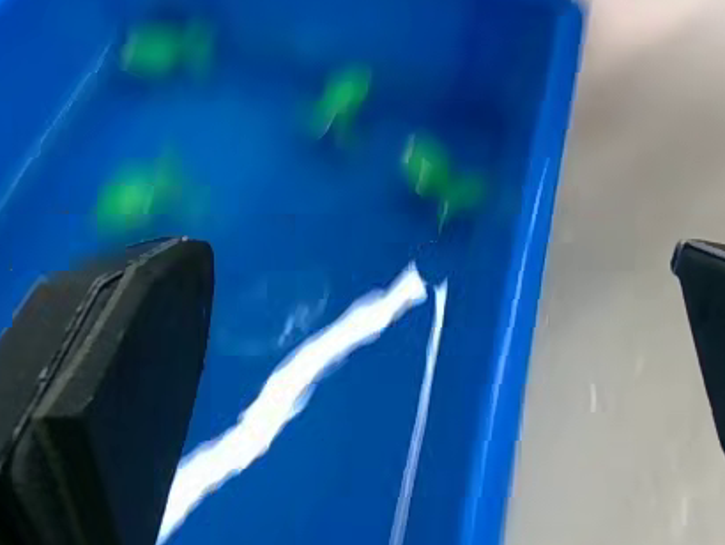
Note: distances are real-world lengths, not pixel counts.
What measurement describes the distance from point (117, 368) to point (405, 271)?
201 millimetres

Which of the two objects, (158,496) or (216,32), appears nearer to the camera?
(158,496)

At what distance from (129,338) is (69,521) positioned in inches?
0.68

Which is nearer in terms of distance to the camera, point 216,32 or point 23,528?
point 23,528

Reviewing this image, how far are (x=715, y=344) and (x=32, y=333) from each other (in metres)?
0.081

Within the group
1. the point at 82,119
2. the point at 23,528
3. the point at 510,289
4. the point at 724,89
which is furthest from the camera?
the point at 724,89

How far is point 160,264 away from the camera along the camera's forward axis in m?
0.079

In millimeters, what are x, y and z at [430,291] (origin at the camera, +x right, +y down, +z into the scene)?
(26, 7, 260)

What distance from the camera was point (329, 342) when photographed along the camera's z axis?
0.799ft

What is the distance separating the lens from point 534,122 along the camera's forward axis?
0.242 metres

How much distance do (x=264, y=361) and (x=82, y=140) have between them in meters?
0.117

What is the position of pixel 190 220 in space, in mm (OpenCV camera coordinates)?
(-64, -19, 263)

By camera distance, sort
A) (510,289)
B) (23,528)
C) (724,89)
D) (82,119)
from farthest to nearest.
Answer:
(724,89)
(82,119)
(510,289)
(23,528)

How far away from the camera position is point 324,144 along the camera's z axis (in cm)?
29.1

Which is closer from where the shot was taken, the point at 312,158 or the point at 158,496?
the point at 158,496

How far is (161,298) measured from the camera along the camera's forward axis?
78 millimetres

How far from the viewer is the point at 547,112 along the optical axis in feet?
0.797

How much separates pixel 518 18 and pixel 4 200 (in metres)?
0.206

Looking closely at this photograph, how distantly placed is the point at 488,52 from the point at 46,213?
0.596 feet

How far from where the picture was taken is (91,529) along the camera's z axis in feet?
0.214

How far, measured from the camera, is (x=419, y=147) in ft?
0.955

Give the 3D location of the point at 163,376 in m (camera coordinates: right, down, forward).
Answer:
(-0.022, 0.012, 0.079)

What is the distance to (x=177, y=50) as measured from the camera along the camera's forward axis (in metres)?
0.303
